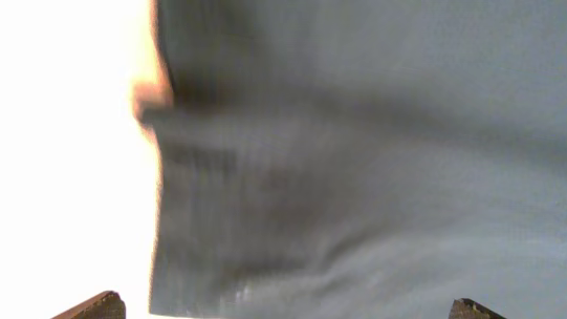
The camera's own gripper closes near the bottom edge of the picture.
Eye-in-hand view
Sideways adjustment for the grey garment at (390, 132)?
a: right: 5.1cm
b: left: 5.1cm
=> a
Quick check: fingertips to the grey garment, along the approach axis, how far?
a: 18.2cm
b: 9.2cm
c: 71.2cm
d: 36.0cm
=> b
